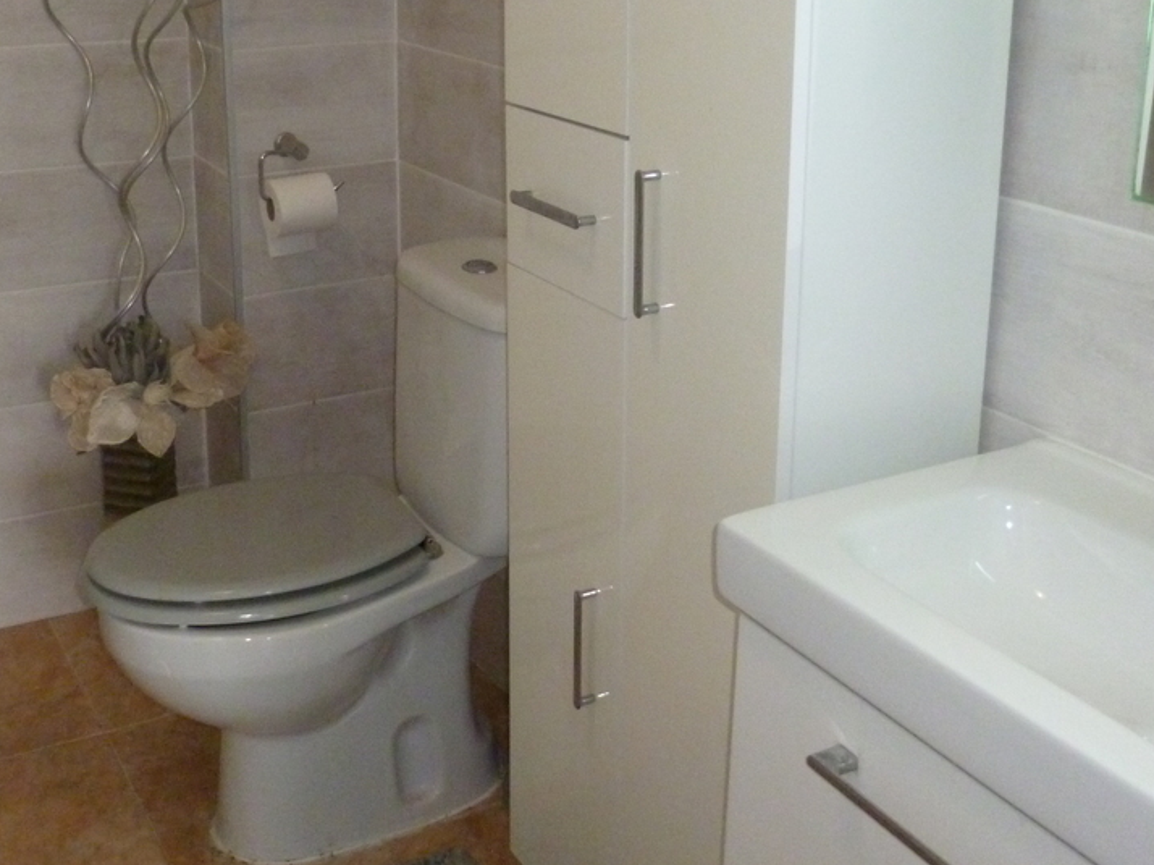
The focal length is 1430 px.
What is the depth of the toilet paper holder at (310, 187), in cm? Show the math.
Edge pixels: (290, 132), (290, 227)
Actual size ≈ 15.4 cm
Apparent size = 227 - 132 = 95 px
Depth = focal length · actual size / apparent size = 1430 · 15.4 / 95 = 231.8 cm
